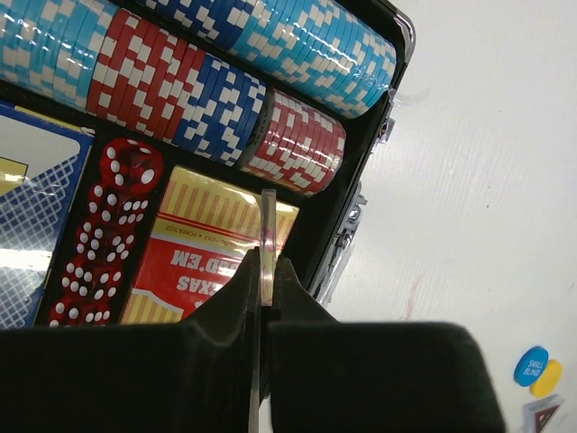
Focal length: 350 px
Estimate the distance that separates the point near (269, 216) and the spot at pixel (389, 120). approx. 0.084 m
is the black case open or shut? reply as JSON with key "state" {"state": "open"}
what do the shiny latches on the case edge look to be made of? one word metal
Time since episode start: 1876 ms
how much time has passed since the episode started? 1876 ms
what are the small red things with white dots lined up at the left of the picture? red dice
